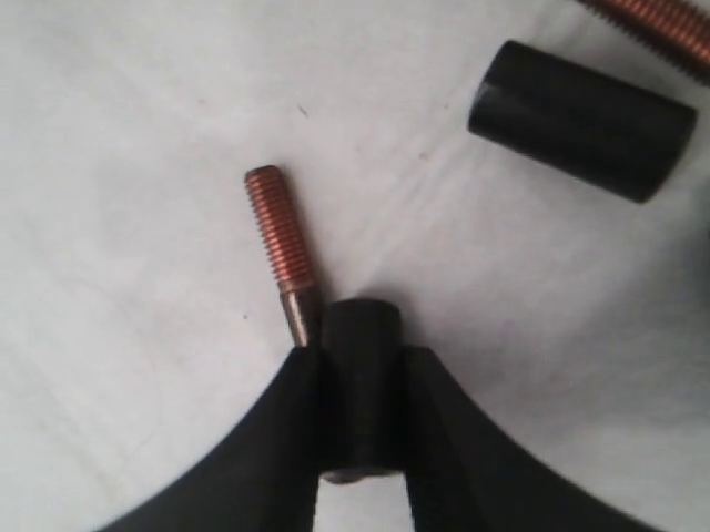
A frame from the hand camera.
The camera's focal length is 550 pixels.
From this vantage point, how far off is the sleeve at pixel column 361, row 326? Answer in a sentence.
The sleeve at pixel column 361, row 326 appears at a camera distance of 10.7 cm.

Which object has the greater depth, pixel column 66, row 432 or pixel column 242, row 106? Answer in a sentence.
In terms of distance to the camera, between pixel column 66, row 432 and pixel column 242, row 106 the larger belongs to pixel column 66, row 432.

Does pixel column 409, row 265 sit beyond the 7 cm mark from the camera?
yes

